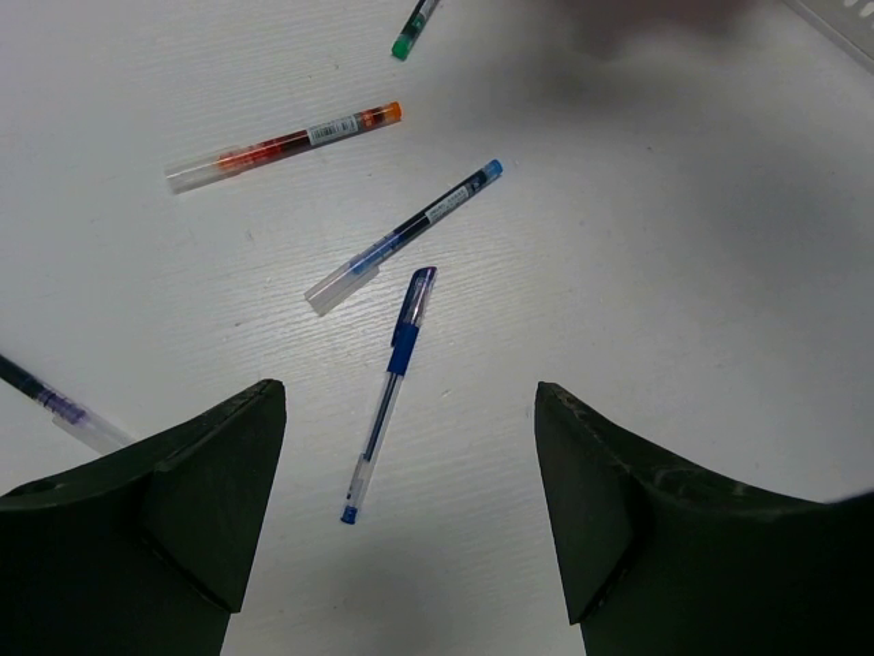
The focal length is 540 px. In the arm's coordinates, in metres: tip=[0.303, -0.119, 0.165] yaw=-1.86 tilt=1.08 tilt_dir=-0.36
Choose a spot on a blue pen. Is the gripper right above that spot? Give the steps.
Blue pen: at (411, 317)
Spot straight below the gripper: (383, 413)
Error right in the picture ≈ 0.015 m
Error up in the picture ≈ 0.055 m
Picture right, in the arm's axes = (cos(yaw), sin(yaw)) = (cos(-1.86), sin(-1.86)) = (-0.285, -0.958)
Picture up, in the arm's axes = (-sin(yaw), cos(yaw)) = (0.958, -0.285)
Move = error right · picture right + error up · picture up = 0.015 · (-0.285, -0.958) + 0.055 · (0.958, -0.285) = (0.048, -0.030) m
Goal = tip + move = (0.303, -0.119) + (0.048, -0.030) = (0.351, -0.149) m
Length of the move = √(0.048² + (-0.030)²) = 0.057 m
Lined up (within 0.02 m)? 0.057 ≥ 0.02, so no
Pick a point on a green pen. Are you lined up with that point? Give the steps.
Green pen: at (402, 44)
Spot straight below the gripper: (383, 413)
Error right in the picture ≈ 0.006 m
Error up in the picture ≈ 0.226 m
Picture right, in the arm's axes = (cos(yaw), sin(yaw)) = (cos(-1.86), sin(-1.86)) = (-0.285, -0.958)
Picture up, in the arm's axes = (-sin(yaw), cos(yaw)) = (0.958, -0.285)
Move = error right · picture right + error up · picture up = 0.006 · (-0.285, -0.958) + 0.226 · (0.958, -0.285) = (0.215, -0.070) m
Goal = tip + move = (0.303, -0.119) + (0.215, -0.070) = (0.518, -0.189) m
Length of the move = √(0.215² + (-0.070)²) = 0.226 m
Lined up (within 0.02 m)? 0.226 ≥ 0.02, so no
